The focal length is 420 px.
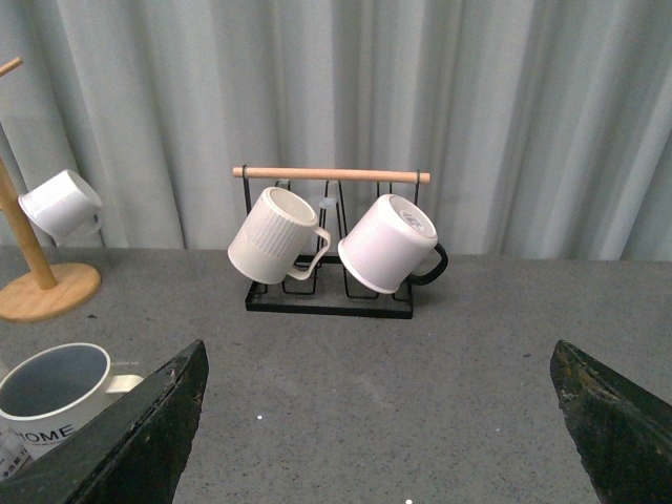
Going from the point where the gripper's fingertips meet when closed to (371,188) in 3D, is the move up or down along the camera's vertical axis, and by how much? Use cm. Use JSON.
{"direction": "up", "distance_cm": 12.0}

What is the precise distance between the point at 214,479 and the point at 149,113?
19.41 inches

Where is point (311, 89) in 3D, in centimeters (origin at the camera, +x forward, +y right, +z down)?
(58.7, -3.6, -23.6)

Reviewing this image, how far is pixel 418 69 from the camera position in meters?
0.566

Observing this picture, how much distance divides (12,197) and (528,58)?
2.276 feet

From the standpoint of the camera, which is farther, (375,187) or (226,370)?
(375,187)

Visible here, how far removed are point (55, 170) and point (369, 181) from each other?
48.4 cm

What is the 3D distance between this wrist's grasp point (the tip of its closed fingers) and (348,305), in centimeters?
47.4

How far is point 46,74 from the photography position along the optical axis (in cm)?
58.7

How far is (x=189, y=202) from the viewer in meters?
0.689

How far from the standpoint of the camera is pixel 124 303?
58.3 cm

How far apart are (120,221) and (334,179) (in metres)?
0.390

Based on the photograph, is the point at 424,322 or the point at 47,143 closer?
the point at 424,322

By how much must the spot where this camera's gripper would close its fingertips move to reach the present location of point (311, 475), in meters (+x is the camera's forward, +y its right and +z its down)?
(0.265, -0.030, 0.169)

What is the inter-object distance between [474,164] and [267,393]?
1.500 feet

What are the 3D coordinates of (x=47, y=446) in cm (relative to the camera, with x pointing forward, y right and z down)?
(32.4, -22.6, 14.9)

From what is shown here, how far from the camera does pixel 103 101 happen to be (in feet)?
1.868

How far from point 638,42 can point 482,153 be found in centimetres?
23.7

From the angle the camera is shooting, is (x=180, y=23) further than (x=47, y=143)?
No

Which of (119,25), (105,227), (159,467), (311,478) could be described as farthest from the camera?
(105,227)

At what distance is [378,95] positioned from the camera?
62.4cm

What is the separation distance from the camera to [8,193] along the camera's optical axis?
51.8 centimetres

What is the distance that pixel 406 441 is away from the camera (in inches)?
15.52

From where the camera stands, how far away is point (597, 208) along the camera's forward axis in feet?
2.223

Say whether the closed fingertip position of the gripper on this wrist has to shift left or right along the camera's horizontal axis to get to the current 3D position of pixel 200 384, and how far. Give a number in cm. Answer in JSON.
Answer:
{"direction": "left", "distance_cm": 3.9}

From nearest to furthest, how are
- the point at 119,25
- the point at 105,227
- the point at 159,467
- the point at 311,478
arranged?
the point at 159,467 < the point at 311,478 < the point at 119,25 < the point at 105,227

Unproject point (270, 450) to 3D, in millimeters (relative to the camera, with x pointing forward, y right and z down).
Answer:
(386, -62, 180)
